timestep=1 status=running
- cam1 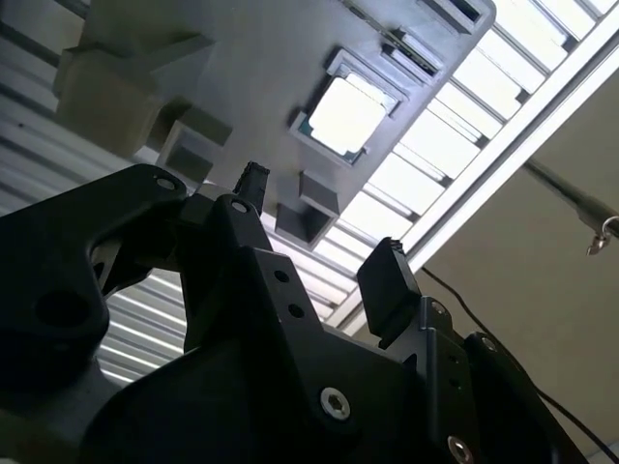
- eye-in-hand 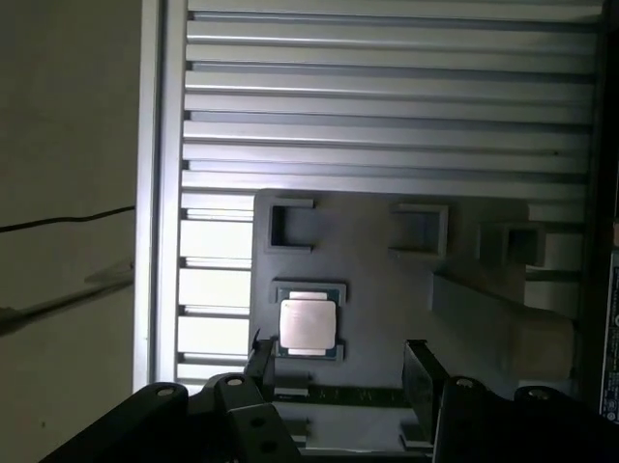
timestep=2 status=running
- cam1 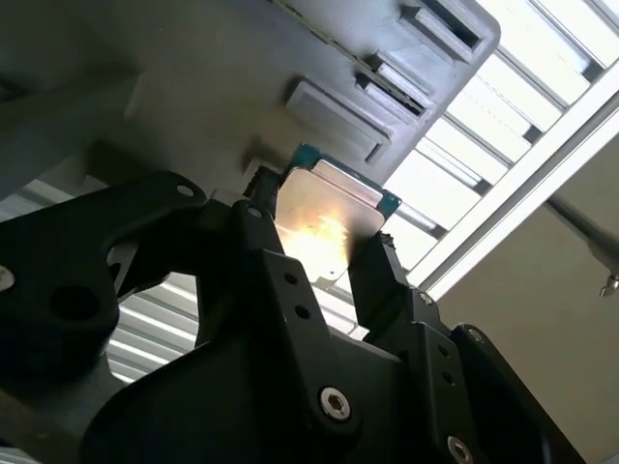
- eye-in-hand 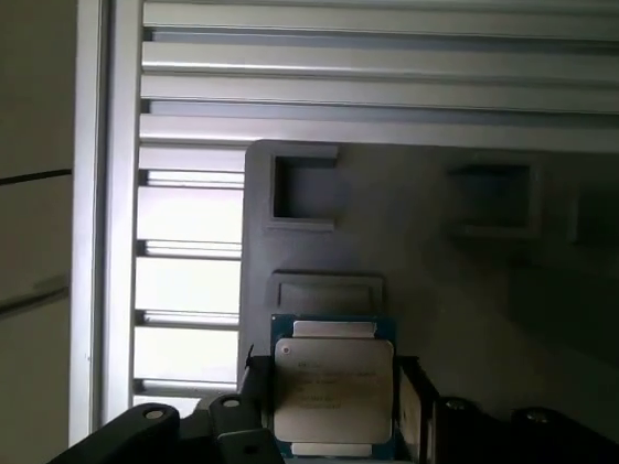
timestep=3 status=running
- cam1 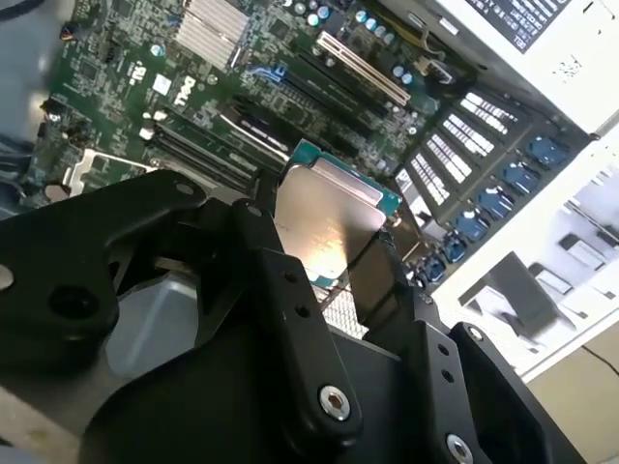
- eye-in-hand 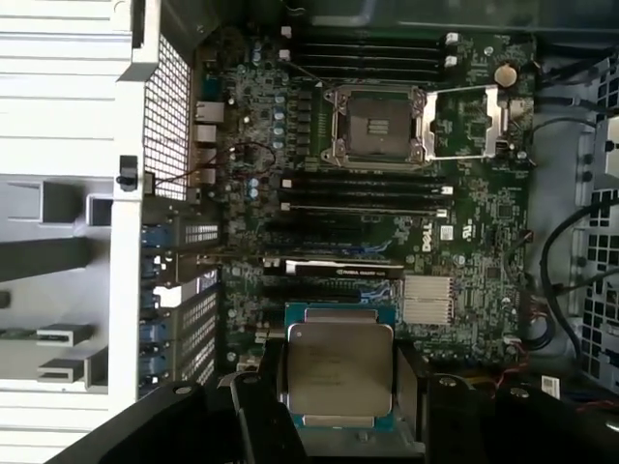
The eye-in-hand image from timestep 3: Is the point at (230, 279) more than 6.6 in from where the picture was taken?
Yep.
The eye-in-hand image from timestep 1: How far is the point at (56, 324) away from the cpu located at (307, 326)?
From the point at (56, 324) to the cpu located at (307, 326) it is 46.4 in.
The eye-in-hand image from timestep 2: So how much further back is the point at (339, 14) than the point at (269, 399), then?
The camera's distance to the point at (339, 14) is greater than its distance to the point at (269, 399) by 3.5 in.
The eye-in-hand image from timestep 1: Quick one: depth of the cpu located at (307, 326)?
Measured from the camera, the cpu located at (307, 326) is 11.4 in away.
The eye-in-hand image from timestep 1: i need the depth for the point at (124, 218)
Relative to the camera, the point at (124, 218) sits at a depth of 44.9 in.
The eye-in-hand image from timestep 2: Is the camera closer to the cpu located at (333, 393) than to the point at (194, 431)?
Nope.
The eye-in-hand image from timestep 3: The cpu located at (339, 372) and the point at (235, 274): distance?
The real-world distance between the cpu located at (339, 372) and the point at (235, 274) is approximately 8.7 in.
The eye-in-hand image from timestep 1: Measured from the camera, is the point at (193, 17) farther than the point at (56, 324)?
Nope.
